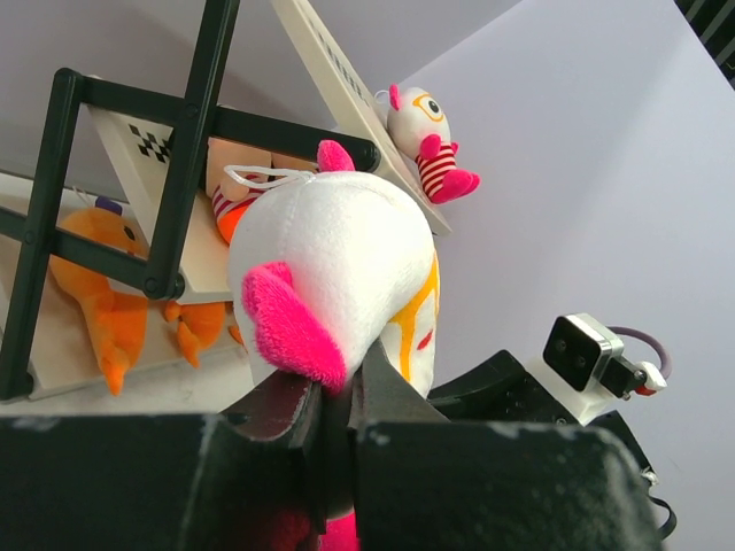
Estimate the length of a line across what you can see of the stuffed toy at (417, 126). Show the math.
Real size ≈ 19.4 cm
Edges: (393, 84), (459, 197)
Size in pixels = √((459 - 393)² + (197 - 84)²) = 131 px
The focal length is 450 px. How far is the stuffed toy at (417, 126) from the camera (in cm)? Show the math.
Distance from the camera = focal length · real size / size in pixels = 450 · 19.4 / 131 = 66.6 cm
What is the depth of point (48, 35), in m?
0.479
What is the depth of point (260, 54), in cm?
65.4
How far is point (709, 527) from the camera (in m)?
0.688
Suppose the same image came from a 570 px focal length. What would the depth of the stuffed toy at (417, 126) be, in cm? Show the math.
Distance from the camera = focal length · real size / size in pixels = 570 · 19.4 / 131 = 84.4 cm
